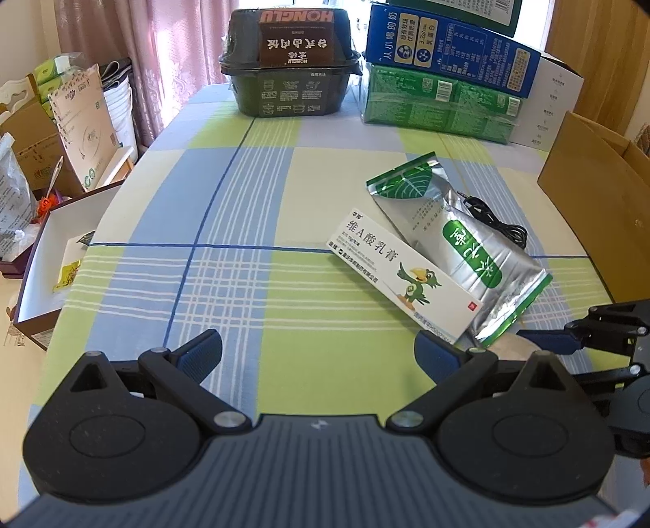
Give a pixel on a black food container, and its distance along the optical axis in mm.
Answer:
(289,61), 340 mm

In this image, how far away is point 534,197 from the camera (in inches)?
13.21

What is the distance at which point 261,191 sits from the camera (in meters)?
0.306

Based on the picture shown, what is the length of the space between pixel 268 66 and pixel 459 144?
0.301 metres

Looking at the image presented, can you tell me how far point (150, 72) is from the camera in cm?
103.8

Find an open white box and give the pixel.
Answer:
(45, 252)

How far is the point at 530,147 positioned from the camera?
0.443 metres

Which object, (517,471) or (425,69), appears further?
(425,69)

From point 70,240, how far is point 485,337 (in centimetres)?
86.4

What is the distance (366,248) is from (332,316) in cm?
5.6

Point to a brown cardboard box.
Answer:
[589, 211]

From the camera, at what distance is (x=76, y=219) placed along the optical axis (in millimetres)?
570

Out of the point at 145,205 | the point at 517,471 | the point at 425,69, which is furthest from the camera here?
the point at 425,69

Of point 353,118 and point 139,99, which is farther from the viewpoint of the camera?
point 139,99

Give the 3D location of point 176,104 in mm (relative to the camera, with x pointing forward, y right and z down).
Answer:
(1227, -698, -754)

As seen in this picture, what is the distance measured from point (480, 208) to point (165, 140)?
0.420 metres

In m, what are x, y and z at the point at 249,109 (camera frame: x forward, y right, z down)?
(0.409, -0.105, -0.225)

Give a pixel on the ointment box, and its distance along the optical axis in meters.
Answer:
(402, 280), 0.205 meters

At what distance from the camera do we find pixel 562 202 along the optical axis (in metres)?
0.310

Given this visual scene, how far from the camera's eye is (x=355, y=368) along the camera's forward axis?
7.54 inches

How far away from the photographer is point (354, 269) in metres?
0.247
